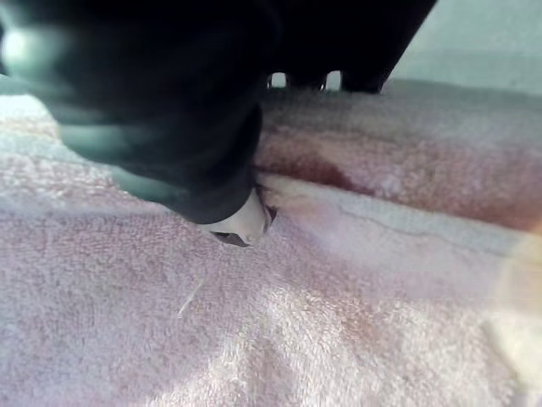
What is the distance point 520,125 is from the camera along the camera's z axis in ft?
0.448

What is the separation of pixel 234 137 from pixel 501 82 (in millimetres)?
156

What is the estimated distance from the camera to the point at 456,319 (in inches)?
5.86

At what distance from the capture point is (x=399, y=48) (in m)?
0.109

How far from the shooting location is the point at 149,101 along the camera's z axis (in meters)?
0.051

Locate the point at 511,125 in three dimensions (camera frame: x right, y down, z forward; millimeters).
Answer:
(135, -47, 138)

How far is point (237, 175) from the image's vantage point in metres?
0.085

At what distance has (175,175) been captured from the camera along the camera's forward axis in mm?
74

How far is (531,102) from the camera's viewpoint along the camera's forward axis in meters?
0.139

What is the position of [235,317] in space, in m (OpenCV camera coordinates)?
(-0.013, 0.049, 0.119)

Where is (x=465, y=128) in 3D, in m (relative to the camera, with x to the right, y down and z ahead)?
(0.111, -0.046, 0.141)

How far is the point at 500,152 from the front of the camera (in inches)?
5.39

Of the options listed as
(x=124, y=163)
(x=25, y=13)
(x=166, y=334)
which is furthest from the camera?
(x=166, y=334)

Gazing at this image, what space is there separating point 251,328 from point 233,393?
1.03 inches

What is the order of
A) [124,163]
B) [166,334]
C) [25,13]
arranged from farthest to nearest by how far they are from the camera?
[166,334] > [124,163] > [25,13]

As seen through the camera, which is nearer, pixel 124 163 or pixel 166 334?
pixel 124 163

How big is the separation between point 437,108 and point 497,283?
106 millimetres

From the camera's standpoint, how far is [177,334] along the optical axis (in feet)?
0.381

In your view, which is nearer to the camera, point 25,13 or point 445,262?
point 25,13

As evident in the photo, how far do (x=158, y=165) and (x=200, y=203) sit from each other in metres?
0.025

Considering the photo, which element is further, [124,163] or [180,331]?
[180,331]

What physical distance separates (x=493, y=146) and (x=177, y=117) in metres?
0.165

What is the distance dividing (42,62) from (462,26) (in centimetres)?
19.1
